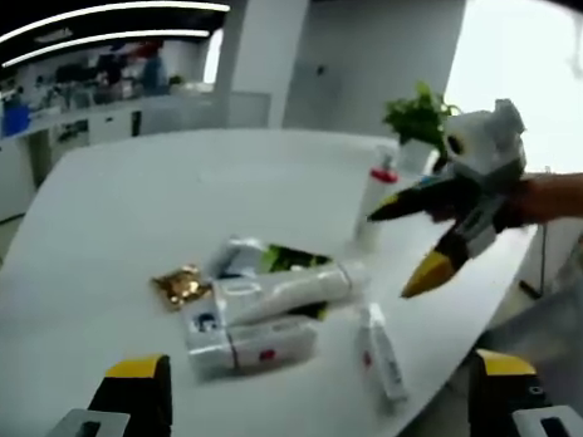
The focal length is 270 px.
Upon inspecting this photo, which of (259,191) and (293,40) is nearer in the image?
(259,191)

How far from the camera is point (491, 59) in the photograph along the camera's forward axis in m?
1.518

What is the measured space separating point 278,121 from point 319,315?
9.856ft

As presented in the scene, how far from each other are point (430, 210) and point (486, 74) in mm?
2390

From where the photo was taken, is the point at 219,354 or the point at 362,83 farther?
the point at 362,83

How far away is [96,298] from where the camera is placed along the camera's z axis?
250 millimetres

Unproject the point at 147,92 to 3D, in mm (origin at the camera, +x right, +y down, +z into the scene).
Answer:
(-2112, -1876, 3170)

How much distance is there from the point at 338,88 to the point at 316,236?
293.6 cm

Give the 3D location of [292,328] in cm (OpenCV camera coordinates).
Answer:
(0.0, 10.2, 23.5)

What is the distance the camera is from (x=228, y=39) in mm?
2383

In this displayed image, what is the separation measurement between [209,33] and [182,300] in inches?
231.62

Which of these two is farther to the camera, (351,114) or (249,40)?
(351,114)

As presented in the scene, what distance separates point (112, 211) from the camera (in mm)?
423

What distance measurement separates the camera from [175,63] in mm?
4456

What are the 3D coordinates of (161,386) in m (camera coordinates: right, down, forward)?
(-0.050, 0.060, 0.076)

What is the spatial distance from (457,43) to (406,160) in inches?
73.62

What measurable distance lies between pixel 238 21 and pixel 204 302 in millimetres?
2916

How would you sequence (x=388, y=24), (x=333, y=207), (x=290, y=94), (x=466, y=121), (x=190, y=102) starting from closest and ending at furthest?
(x=466, y=121)
(x=333, y=207)
(x=190, y=102)
(x=388, y=24)
(x=290, y=94)

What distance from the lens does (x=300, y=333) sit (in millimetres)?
233

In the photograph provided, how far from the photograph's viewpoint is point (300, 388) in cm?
20.6

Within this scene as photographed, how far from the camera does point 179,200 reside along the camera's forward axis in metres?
0.490

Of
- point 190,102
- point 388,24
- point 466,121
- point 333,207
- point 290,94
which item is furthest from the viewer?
point 290,94

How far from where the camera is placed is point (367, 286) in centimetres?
34.3
